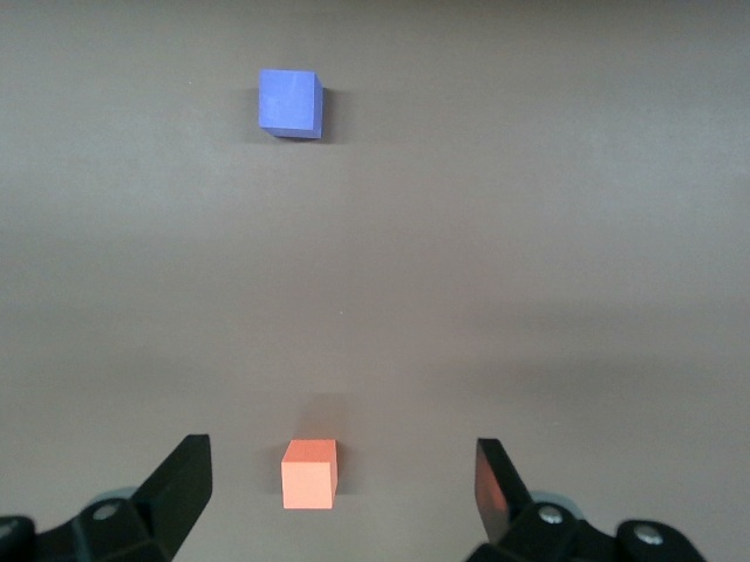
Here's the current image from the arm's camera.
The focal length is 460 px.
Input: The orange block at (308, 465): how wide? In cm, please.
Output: Close to 6.9 cm.
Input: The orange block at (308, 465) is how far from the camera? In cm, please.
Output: The depth is 55.6 cm.
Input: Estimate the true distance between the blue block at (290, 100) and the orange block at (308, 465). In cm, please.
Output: Approximately 42.7 cm.
